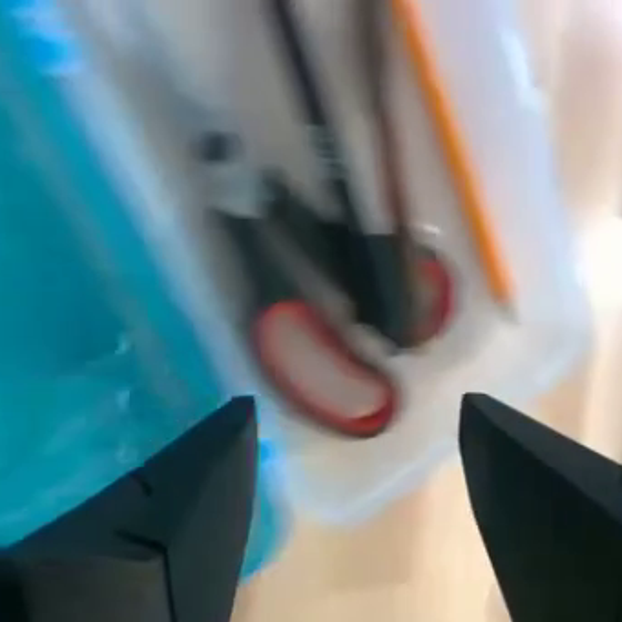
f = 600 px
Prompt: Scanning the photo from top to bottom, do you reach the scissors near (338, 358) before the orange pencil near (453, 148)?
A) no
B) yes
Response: A) no

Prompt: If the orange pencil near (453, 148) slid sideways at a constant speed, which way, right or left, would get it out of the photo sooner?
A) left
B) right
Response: B) right

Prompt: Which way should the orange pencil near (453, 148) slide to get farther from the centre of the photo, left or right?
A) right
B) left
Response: A) right

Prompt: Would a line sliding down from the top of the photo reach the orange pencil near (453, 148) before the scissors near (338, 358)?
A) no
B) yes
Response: B) yes

